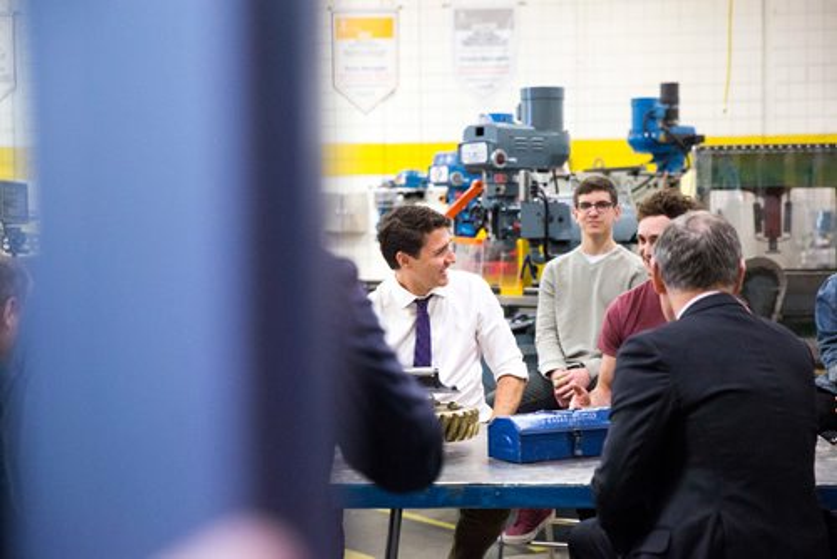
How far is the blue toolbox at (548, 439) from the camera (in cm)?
318.6
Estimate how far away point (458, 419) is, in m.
3.230
